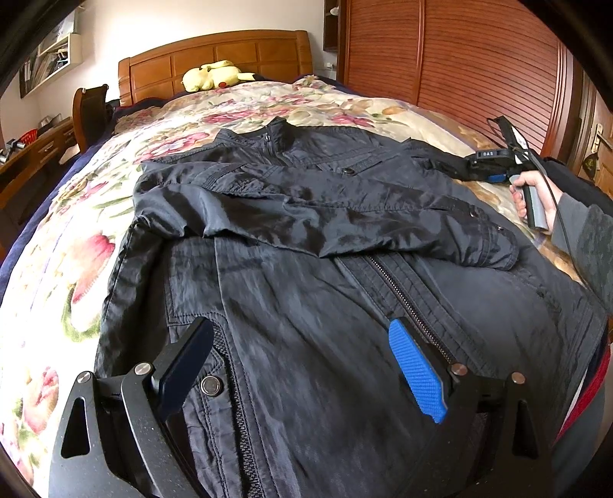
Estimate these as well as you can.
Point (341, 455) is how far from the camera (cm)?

8.7 centimetres

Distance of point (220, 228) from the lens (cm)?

21.5 centimetres

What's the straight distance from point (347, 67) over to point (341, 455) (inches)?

69.8 inches

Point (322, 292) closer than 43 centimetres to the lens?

yes

